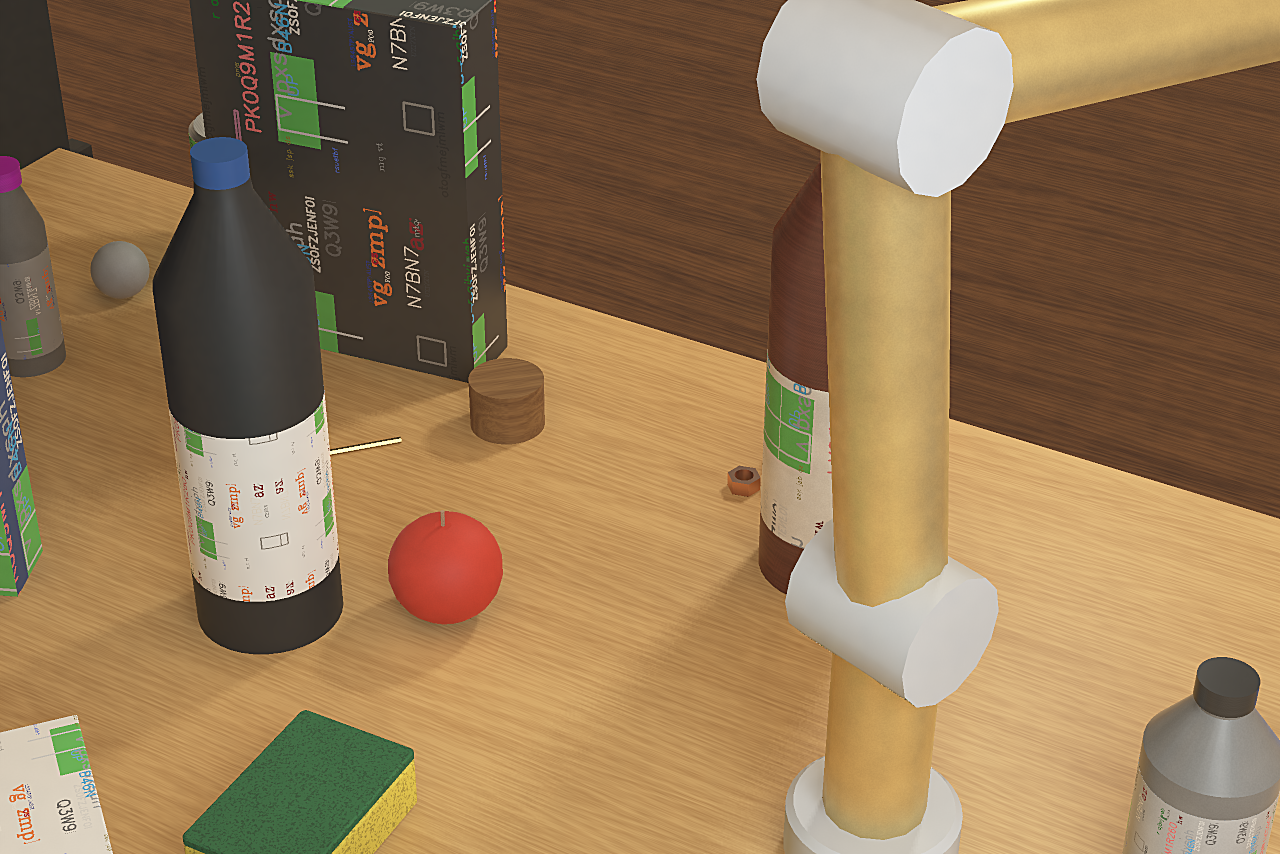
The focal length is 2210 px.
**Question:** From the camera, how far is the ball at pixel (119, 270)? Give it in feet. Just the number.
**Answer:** 5.3

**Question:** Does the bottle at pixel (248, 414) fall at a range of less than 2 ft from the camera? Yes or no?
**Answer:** No

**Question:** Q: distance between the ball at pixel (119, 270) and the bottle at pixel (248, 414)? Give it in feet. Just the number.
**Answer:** 1.5

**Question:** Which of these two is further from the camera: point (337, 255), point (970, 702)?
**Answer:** point (337, 255)

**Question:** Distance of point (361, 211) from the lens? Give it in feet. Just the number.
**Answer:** 5.0

